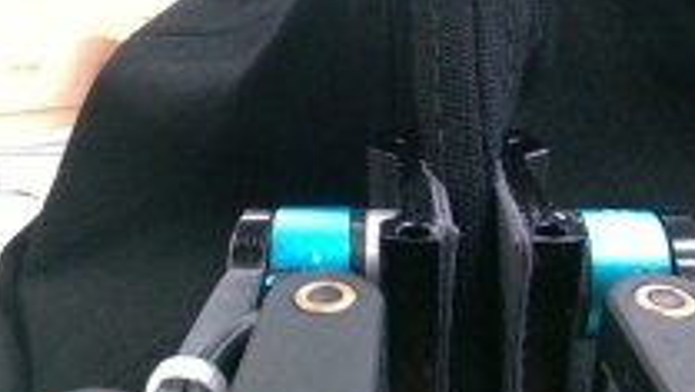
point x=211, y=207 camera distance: 0.154 m
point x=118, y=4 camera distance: 3.260 m
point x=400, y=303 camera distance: 0.086 m
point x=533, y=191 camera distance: 0.094 m
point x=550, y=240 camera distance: 0.084 m
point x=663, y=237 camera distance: 0.085 m
